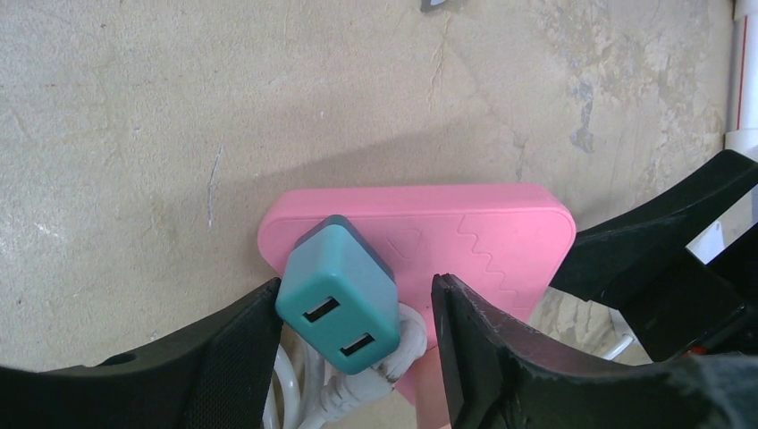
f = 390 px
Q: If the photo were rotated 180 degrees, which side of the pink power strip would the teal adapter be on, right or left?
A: Right
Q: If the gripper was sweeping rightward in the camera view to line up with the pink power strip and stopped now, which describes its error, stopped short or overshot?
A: Stopped short
